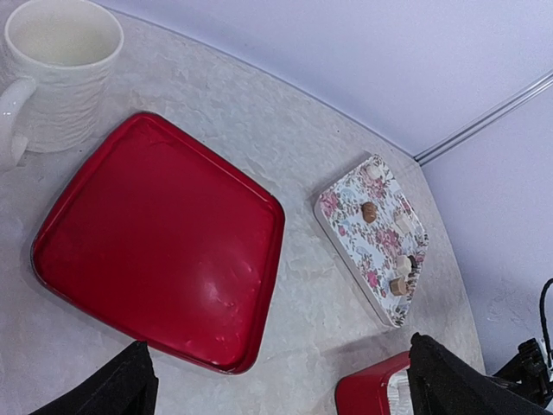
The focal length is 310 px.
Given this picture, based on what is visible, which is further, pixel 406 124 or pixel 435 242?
pixel 406 124

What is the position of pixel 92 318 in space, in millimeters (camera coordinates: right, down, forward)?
(-123, 73, 168)

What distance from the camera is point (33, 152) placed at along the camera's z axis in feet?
0.59

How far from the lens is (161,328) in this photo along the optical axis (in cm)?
19.6

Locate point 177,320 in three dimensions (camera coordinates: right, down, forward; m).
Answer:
(-0.074, 0.083, 0.208)

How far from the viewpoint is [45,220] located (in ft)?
0.55

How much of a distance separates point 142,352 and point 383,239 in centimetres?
43.6

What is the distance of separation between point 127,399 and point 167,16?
1.484ft

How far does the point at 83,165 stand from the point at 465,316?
0.80m

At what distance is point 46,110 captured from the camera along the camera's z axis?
152mm

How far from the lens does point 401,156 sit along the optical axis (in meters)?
0.75

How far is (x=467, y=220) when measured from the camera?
2.567 ft

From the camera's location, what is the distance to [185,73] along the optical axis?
1.098 ft

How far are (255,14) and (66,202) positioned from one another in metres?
0.37

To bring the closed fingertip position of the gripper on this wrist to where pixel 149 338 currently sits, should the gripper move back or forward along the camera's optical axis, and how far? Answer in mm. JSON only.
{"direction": "forward", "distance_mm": 93}

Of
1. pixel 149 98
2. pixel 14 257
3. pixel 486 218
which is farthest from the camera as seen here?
pixel 486 218

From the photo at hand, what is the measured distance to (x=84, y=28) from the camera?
0.18 meters

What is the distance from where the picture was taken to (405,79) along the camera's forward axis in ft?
1.91

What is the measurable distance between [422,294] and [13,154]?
59.4 centimetres

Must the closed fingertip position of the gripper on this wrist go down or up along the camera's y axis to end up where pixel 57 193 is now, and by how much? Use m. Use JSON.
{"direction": "up", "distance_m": 0.062}

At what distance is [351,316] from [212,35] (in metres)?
0.44

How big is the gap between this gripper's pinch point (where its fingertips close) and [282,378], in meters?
0.18

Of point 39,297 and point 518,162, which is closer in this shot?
point 39,297

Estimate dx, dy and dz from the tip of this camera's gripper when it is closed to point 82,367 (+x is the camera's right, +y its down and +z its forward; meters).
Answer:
(-0.125, 0.050, 0.054)

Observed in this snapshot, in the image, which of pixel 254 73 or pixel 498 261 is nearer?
pixel 254 73

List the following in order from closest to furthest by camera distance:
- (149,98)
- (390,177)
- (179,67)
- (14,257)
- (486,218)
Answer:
(14,257), (149,98), (179,67), (390,177), (486,218)

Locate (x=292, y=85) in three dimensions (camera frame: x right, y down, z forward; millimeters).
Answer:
(29, -232, 547)
